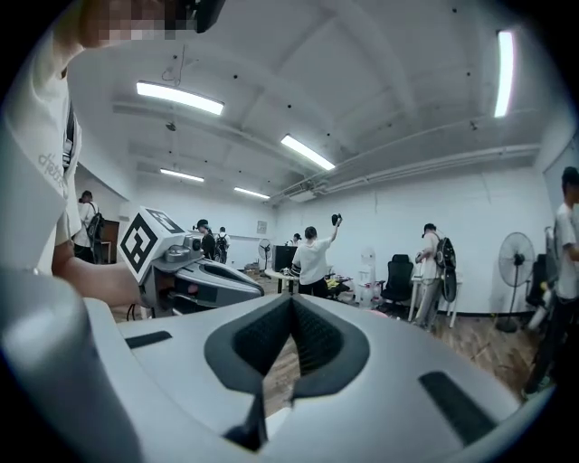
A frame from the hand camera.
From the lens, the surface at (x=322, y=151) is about 10.3ft away.
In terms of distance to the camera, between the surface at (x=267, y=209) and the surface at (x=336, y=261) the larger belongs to the surface at (x=267, y=209).
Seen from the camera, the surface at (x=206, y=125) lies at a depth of 7.1ft.
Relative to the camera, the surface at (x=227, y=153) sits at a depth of 10.4ft.
